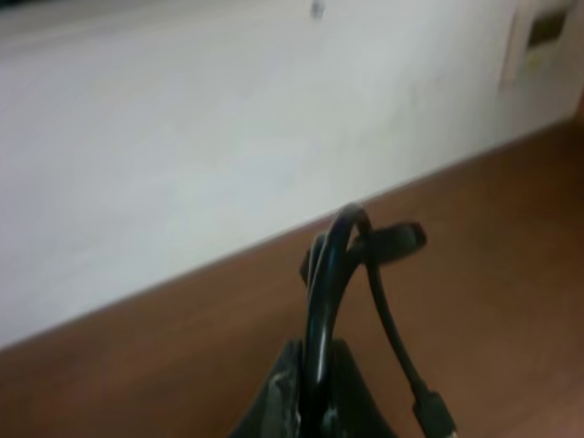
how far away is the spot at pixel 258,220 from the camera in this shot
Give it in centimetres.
64.4 centimetres
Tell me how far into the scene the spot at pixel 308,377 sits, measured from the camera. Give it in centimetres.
7.4 centimetres
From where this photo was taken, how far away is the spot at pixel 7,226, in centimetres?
50.2 centimetres
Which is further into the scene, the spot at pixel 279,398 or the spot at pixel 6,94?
the spot at pixel 6,94
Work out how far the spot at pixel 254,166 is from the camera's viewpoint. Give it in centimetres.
58.2 centimetres
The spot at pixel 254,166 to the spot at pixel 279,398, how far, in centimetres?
53.0 centimetres
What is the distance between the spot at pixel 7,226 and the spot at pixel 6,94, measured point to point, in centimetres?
16.6 centimetres
